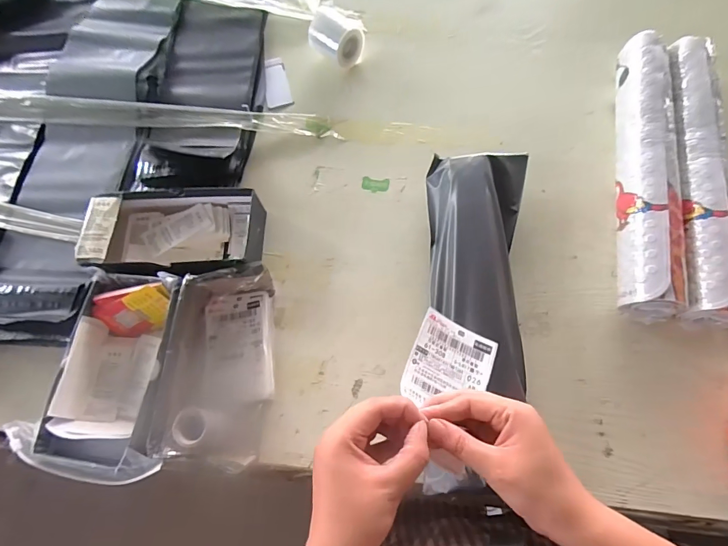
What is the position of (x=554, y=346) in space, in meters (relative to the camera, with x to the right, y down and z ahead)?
(0.234, 0.090, 0.471)

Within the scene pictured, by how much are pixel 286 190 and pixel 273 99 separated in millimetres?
179

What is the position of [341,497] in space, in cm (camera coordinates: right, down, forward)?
(-1.5, 15.3, 26.2)

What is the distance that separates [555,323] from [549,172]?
0.732ft

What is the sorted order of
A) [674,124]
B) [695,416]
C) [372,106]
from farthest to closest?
1. [372,106]
2. [674,124]
3. [695,416]

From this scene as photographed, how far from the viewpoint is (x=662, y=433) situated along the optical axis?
1.392 feet

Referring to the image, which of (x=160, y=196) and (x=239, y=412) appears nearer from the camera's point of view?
(x=239, y=412)

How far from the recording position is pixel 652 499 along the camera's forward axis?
1.306ft

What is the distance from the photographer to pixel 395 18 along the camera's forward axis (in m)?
0.72

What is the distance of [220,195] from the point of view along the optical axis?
558 millimetres

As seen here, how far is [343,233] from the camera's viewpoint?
564mm

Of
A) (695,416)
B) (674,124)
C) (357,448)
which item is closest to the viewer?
(357,448)

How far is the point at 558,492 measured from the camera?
0.26 metres

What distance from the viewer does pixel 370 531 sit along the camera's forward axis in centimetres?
25.7

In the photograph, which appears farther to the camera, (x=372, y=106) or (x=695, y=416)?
(x=372, y=106)

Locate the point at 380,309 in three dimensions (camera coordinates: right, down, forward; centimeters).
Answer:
(2.3, 4.9, 51.7)

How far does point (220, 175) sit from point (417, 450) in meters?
0.47

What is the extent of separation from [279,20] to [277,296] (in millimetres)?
510

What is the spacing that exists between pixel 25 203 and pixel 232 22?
452 millimetres

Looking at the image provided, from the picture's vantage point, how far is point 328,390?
484 mm

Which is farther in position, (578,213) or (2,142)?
(2,142)

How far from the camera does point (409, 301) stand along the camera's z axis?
51.0 centimetres

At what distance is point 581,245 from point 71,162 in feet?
2.48
